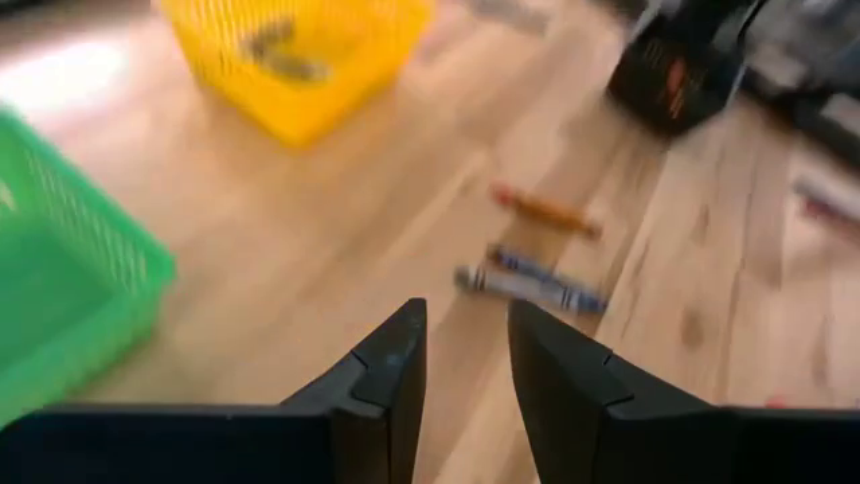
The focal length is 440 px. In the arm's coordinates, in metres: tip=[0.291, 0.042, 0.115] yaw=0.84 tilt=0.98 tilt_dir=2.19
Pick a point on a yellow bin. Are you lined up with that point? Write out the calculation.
Yellow bin: at (297, 55)
Where the gripper would land if lowered straight down: (373, 426)
Error right in the image ~ -0.080 m
Error up in the image ~ 0.256 m
Image right, in the arm's axes = (cos(yaw), sin(yaw)) = (cos(0.84), sin(0.84)) = (0.667, 0.745)
Image up, in the arm's axes = (-sin(yaw), cos(yaw)) = (-0.745, 0.667)
Move = error right * image right + error up * image up = -0.080 * (0.667, 0.745) + 0.256 * (-0.745, 0.667) = (-0.244, 0.111) m
Goal = tip + move = (0.291, 0.042) + (-0.244, 0.111) = (0.047, 0.153) m
Length of the move = sqrt((-0.244)**2 + 0.111**2) = 0.268 m
Lined up (within 0.02 m)? 0.268 >= 0.02, so no
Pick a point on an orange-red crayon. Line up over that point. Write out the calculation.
Orange-red crayon: at (530, 206)
Where the gripper would land if lowered straight down: (373, 426)
Error right in the image ~ 0.104 m
Error up in the image ~ 0.159 m
Image right, in the arm's axes = (cos(yaw), sin(yaw)) = (cos(0.84), sin(0.84)) = (0.667, 0.745)
Image up, in the arm's axes = (-sin(yaw), cos(yaw)) = (-0.745, 0.667)
Move = error right * image right + error up * image up = 0.104 * (0.667, 0.745) + 0.159 * (-0.745, 0.667) = (-0.049, 0.184) m
Goal = tip + move = (0.291, 0.042) + (-0.049, 0.184) = (0.242, 0.226) m
Length of the move = sqrt((-0.049)**2 + 0.184**2) = 0.190 m
Lined up already (within 0.02 m)? 0.190 >= 0.02, so no
